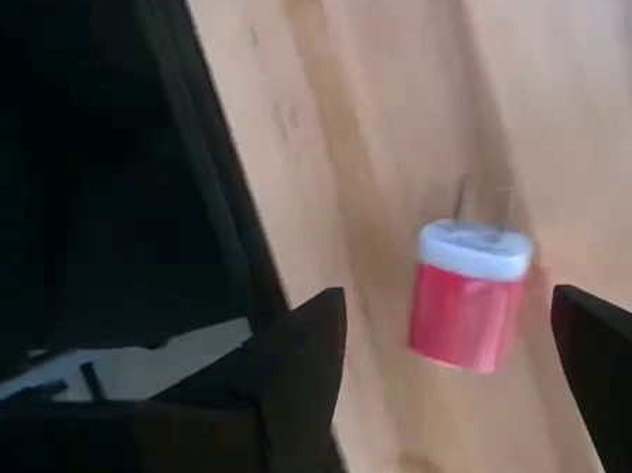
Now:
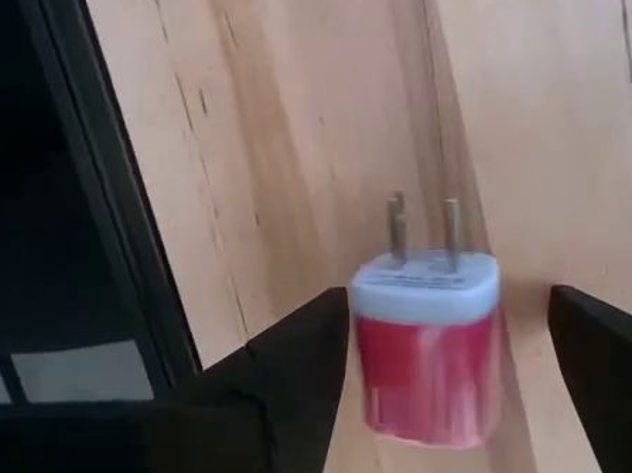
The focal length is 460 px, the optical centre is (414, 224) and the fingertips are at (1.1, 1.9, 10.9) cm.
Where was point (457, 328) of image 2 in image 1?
[494, 284]
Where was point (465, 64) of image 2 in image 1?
[503, 79]
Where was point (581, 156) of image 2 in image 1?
[597, 140]
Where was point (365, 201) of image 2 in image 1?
[426, 189]
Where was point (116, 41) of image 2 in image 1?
[227, 77]
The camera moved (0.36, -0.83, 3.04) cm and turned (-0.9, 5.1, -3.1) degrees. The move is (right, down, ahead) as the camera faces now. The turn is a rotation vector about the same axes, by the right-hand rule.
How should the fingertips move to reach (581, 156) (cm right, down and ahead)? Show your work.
Match in image 1: (597, 140)
Lens distortion: small
Without the rotation = (597, 140) rotated by (0.9, -5.1, 3.1) degrees = (556, 144)
Shift in x = 556 - 581 = -25 px
Pixels from centre = 556 - 414 = 142 px
Depth = (focal length * move right - pixels from centre * move ahead) / shift = (460 * 0.36 - 142 * 3.04) / (-25) = (165.6 - 431.68) / (-25) = -266.08 / (-25) = 10.6 cm
Right of the camera = (x - centre x) * depth / focal length = (581 - 414) * 10.6 / 460 = 3.8 cm
Down from the camera = (y - centre y) * depth / focal length = (156 - 224) * 10.6 / 460 = -1.6 cm
Offset = (right, down, depth) - fingertips = (3.8, -1.6, 10.6) - (1.1, 1.9, 10.9) = (2.7, -3.5, -0.3) cm
Is that point where the fingertips would close? no
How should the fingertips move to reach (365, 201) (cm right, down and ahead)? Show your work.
Match in image 1: (426, 189)
Lens distortion: small
Without the rotation = (426, 189) rotated by (0.9, -5.1, 3.1) degrees = (387, 181)
Shift in x = 387 - 365 = 22 px
Pixels from centre = 387 - 414 = -27 px
Depth = (focal length * move right - pixels from centre * move ahead) / shift = (460 * 0.36 - (-27) * 3.04) / 22 = (165.6 - (-82.08)) / 22 = 247.68 / 22 = 11.3 cm
Right of the camera = (x - centre x) * depth / focal length = (365 - 414) * 11.3 / 460 = -1.2 cm
Down from the camera = (y - centre y) * depth / focal length = (201 - 224) * 11.3 / 460 = -0.6 cm
Offset = (right, down, depth) - fingertips = (-1.2, -0.6, 11.3) - (1.1, 1.9, 10.9) = (-2.3, -2.5, 0.4) cm
Is that point where the fingertips would close? no
